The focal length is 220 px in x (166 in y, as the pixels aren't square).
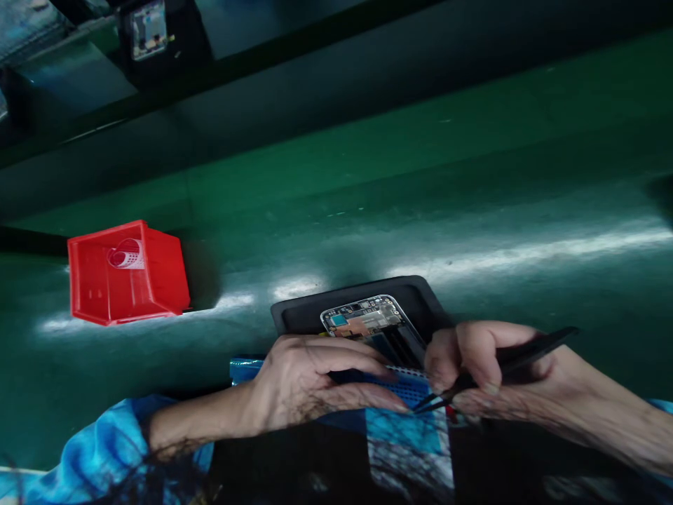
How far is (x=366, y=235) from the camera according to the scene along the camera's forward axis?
26.6 centimetres

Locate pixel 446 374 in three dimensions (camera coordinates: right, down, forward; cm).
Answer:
(6.3, 9.7, 15.4)

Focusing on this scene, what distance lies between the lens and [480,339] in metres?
0.16

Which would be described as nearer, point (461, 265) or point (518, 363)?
point (518, 363)

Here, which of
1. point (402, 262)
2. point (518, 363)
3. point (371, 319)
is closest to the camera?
point (518, 363)

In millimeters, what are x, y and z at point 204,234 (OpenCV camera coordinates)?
(-175, -33, 265)

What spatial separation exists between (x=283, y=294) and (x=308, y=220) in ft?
0.40

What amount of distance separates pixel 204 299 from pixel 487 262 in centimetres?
31.4

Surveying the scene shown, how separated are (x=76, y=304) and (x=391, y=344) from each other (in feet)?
1.10

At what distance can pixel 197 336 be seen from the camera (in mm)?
235

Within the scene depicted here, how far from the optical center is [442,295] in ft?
0.84

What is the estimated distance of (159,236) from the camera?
21.4 centimetres

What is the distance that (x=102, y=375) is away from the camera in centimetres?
21.7

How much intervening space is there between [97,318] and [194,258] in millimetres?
139

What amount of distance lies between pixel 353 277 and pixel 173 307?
0.670ft

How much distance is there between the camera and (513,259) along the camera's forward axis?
26.5cm

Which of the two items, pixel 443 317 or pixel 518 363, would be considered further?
pixel 443 317

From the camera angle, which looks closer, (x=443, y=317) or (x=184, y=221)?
(x=443, y=317)

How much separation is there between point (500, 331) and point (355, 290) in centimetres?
10.7

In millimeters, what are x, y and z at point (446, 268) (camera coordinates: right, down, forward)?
(105, 21, 261)

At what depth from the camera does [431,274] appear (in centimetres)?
25.9

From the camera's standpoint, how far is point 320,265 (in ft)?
0.85

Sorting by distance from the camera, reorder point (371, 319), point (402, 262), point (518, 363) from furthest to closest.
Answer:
point (402, 262) > point (371, 319) > point (518, 363)
